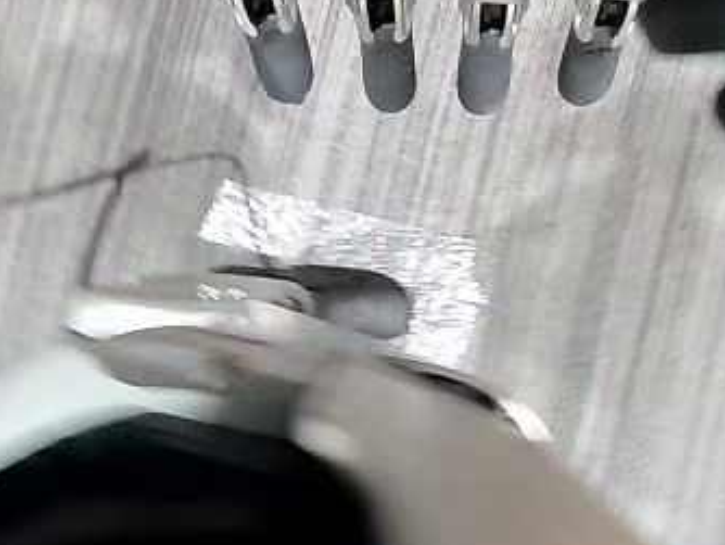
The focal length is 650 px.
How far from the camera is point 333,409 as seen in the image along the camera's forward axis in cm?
15.2

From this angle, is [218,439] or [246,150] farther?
[246,150]

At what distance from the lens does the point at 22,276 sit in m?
0.608

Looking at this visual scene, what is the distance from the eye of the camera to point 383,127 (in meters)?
0.585

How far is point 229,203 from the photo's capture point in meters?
0.594

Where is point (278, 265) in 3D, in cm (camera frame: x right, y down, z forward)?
(-7.3, -0.6, 60.2)

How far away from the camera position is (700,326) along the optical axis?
1.970ft

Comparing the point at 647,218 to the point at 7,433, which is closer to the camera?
the point at 7,433

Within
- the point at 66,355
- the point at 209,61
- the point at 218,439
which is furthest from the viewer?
the point at 209,61

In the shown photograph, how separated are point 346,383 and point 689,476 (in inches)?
22.86

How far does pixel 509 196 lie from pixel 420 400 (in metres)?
0.460

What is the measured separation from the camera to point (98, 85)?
585 millimetres

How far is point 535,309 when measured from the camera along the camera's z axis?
0.596 metres

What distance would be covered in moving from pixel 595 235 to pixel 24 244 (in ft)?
1.669

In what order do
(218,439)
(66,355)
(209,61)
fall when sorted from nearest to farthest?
(218,439), (66,355), (209,61)

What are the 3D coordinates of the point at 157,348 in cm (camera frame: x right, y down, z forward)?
(-5.7, 2.1, 19.4)

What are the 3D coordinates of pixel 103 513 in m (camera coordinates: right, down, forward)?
(-0.051, 0.048, 0.142)

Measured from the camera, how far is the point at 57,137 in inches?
23.26

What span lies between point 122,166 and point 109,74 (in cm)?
8.0

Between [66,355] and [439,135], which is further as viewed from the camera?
[439,135]

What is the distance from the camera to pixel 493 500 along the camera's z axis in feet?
0.405

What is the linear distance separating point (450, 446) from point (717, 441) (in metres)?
0.589

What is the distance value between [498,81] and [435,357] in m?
0.458
